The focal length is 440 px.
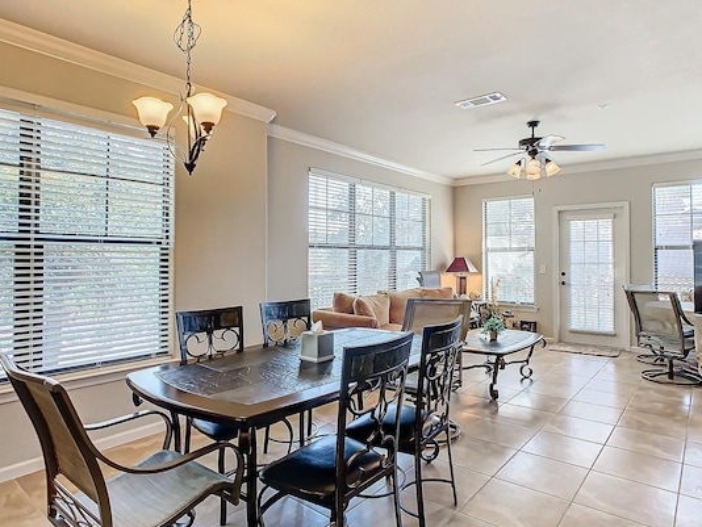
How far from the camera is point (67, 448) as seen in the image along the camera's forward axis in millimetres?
1437

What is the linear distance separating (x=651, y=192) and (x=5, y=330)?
281 inches

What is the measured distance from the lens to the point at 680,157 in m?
5.67

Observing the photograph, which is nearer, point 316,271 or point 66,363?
point 66,363

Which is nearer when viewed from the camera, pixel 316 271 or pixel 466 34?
pixel 466 34

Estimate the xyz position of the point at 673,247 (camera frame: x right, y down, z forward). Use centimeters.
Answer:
(438, -22, 581)

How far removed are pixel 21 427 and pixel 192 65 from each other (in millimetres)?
2650

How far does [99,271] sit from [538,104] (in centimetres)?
384

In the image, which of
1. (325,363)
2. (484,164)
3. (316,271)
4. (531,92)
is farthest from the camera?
(484,164)

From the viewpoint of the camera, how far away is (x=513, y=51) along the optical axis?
114 inches

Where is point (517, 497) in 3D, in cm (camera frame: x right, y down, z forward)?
(93, 130, 244)

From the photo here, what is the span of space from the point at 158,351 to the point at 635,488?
3.34 metres

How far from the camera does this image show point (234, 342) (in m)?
3.94

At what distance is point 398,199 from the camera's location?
6.66m

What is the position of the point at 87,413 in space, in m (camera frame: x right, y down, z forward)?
(-1.82, 1.03, 3.12)

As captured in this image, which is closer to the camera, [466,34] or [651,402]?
[466,34]

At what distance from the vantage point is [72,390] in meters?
3.05

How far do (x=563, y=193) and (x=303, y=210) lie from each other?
4180 millimetres

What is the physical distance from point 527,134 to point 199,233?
367cm

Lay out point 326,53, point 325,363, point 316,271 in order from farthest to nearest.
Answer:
point 316,271 → point 326,53 → point 325,363

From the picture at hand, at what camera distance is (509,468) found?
2.77m

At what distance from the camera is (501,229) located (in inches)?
291

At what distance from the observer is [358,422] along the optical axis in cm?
233
